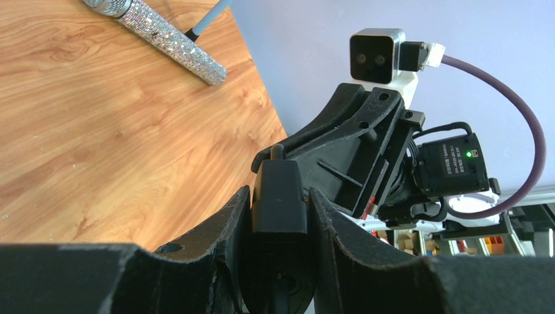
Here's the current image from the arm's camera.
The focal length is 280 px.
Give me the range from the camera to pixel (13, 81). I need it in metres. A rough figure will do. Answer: 0.25
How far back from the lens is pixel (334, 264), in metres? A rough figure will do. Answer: 0.08
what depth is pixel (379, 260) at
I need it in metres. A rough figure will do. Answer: 0.06
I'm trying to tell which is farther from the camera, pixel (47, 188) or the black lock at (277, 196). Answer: pixel (47, 188)
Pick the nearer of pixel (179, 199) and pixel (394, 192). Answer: pixel (394, 192)
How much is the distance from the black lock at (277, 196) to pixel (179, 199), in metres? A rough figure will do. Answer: 0.32
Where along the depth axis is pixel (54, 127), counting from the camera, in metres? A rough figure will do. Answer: 0.28
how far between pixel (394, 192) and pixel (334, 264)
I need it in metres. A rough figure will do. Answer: 0.21
